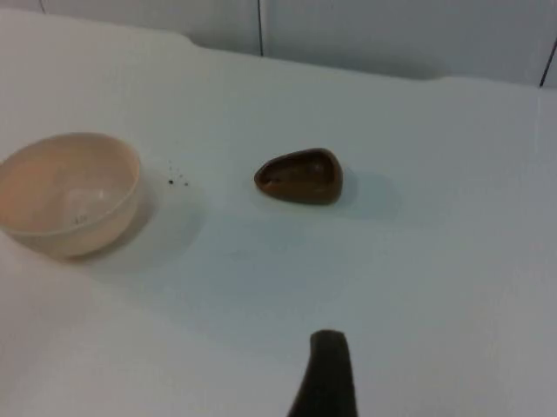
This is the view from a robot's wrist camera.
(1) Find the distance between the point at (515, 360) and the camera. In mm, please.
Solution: About 426mm.
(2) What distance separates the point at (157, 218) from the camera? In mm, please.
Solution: About 556mm.
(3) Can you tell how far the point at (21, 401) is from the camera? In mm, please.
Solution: About 418mm.
